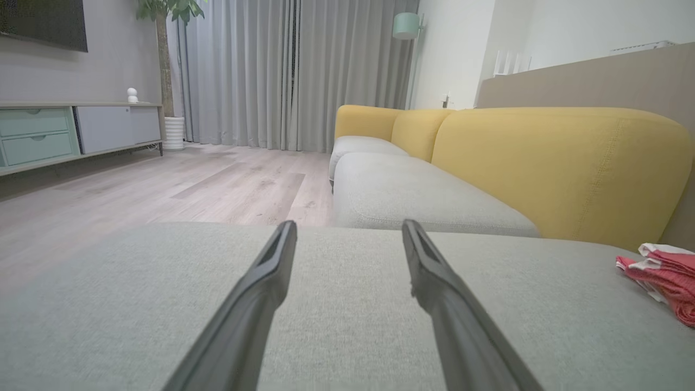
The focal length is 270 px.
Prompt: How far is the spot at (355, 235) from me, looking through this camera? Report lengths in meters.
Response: 0.472m

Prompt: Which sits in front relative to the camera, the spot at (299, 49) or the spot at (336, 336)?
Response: the spot at (336, 336)

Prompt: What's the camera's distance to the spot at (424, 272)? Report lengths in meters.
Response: 0.080m

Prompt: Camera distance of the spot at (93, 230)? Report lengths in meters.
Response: 1.128m

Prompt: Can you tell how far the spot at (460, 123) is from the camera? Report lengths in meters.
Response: 1.400m

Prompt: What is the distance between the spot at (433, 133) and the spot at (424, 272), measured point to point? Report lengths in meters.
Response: 1.824m

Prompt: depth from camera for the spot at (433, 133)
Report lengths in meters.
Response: 1.745m

